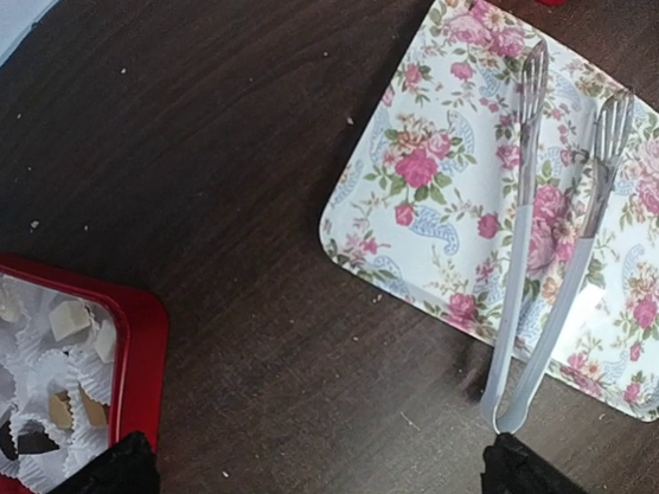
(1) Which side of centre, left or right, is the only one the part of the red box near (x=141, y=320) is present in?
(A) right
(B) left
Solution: (B)
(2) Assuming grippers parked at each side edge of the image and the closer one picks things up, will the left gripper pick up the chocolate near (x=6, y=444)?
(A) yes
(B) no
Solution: (A)
